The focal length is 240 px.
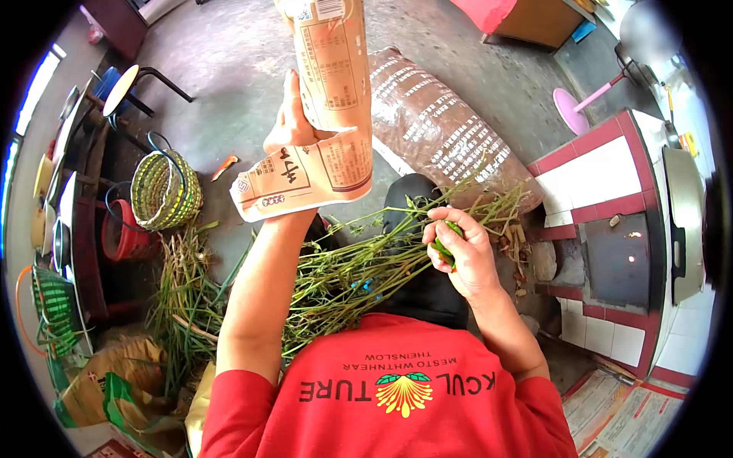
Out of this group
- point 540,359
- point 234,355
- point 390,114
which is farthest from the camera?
point 390,114

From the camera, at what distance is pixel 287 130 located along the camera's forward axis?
0.197m

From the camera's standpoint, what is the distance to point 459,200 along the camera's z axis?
67.3cm

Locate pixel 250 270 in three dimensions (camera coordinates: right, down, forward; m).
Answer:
(-0.127, 0.043, 0.239)

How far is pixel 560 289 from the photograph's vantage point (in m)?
0.692

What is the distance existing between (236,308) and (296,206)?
0.447 ft

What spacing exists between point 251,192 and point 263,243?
0.191 ft

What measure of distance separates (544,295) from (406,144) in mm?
873

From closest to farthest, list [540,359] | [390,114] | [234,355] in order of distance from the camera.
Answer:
1. [234,355]
2. [540,359]
3. [390,114]

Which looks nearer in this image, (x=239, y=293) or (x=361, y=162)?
(x=361, y=162)

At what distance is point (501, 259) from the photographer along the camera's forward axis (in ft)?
2.859

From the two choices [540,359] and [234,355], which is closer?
[234,355]

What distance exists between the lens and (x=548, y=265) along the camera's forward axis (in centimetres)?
77.7

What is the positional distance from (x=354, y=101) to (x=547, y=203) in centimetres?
87.1

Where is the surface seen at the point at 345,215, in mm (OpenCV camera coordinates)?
(-67, -61, 867)

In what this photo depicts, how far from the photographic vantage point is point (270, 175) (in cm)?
21.8

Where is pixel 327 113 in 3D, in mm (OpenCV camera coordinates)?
(-28, -91, 163)

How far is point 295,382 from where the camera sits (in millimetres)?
205

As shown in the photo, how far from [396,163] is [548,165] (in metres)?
0.580

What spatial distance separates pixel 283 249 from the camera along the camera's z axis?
24.3cm

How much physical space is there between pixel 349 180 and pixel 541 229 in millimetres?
921

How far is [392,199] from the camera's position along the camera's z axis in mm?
461
